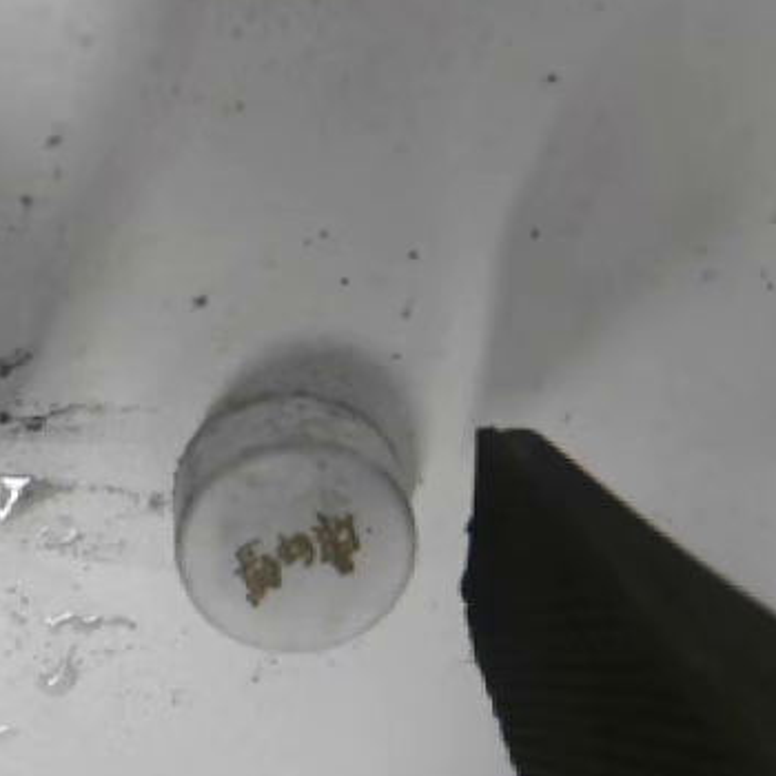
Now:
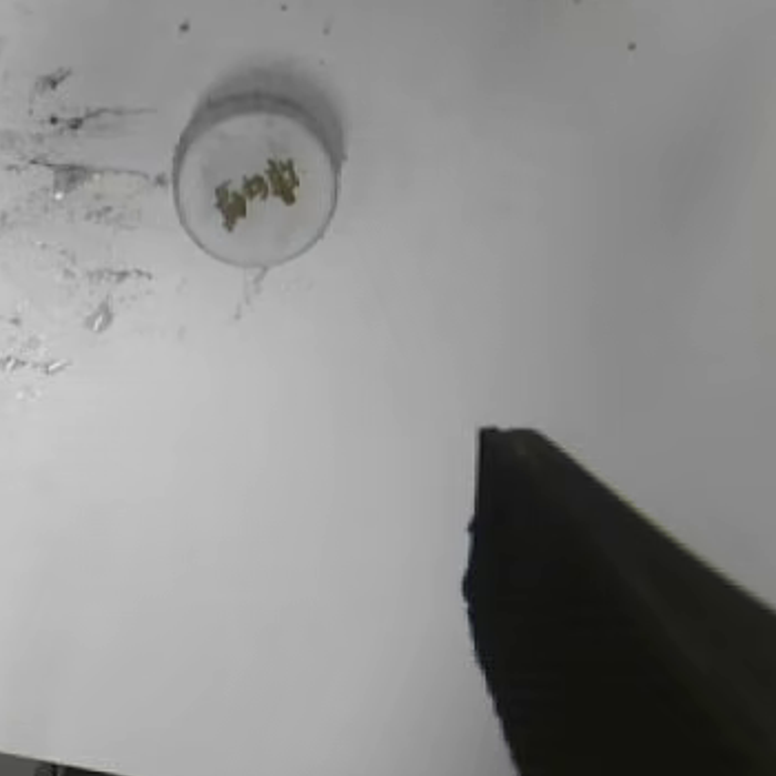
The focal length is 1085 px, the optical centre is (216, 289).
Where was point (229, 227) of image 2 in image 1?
[254, 600]
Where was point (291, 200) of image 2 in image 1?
[348, 568]
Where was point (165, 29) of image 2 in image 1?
[171, 304]
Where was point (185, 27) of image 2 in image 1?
[200, 302]
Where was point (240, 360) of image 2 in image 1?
[257, 734]
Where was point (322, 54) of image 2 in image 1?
[398, 346]
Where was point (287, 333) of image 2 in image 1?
[325, 703]
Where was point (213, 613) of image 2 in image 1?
out of view
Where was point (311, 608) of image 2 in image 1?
out of view
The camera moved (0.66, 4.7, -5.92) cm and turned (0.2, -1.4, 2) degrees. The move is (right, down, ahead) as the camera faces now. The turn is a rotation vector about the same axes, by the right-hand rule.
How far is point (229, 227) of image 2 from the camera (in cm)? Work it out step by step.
Same point in image 1: (254, 600)
Lens distortion: small
Without the rotation = (254, 600) rotated by (-0.2, 1.4, -2) degrees = (292, 603)
Parallax in y = 603 − 227 = 376 px
Pixels from centre = 603 − 289 = 314 px
Depth = (focal length × move down − pixels from centre × move ahead) / parallax = (1085 × 4.7 − 314 × (-5.92)) / 376 = (5099.5 − (-1858.88)) / 376 = 6958.38 / 376 = 18.5 cm
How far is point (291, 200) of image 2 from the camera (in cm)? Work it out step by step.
Same point in image 1: (348, 568)
Lens distortion: small
Without the rotation = (348, 568) rotated by (-0.2, 1.4, -2) degrees = (385, 568)
Parallax in y = 568 − 200 = 368 px
Pixels from centre = 568 − 289 = 279 px
Depth = (focal length × move down − pixels from centre × move ahead) / parallax = (1085 × 4.7 − 279 × (-5.92)) / 368 = (5099.5 − (-1651.68)) / 368 = 6751.18 / 368 = 18.3 cm
